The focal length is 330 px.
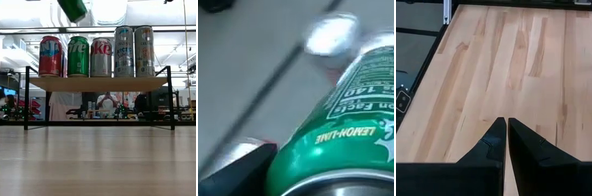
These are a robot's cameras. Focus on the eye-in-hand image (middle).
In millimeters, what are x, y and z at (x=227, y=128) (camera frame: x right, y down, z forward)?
(-373, 174, 1919)

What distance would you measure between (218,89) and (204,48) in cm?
43.3

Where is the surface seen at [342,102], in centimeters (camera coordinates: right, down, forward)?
(1.3, 0.1, 8.7)

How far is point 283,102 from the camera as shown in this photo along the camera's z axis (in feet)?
5.911

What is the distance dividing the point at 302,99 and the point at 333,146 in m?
1.675

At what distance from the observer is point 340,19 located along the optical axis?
33.6 cm

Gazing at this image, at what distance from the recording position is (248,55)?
2124 mm

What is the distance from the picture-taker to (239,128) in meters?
1.871

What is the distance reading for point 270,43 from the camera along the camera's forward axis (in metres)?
2.075

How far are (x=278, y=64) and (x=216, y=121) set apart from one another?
48.8cm

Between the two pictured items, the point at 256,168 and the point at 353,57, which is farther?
the point at 353,57

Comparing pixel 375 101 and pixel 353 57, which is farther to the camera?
pixel 353 57

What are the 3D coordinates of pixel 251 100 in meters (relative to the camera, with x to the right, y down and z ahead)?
(-0.241, 0.015, 1.928)

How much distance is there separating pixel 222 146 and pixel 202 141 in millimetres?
165

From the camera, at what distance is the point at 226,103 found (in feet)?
6.608

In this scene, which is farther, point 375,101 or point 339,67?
point 339,67

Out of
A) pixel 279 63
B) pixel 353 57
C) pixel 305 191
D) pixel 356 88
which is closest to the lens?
pixel 305 191

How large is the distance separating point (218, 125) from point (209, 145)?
12.3 centimetres

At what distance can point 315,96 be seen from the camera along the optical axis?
5.600 ft

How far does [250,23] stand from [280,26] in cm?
26.5

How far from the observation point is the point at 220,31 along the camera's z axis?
2379 millimetres

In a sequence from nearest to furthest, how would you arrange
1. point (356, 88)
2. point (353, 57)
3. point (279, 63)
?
point (356, 88)
point (353, 57)
point (279, 63)

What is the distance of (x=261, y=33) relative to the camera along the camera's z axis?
216.5 cm
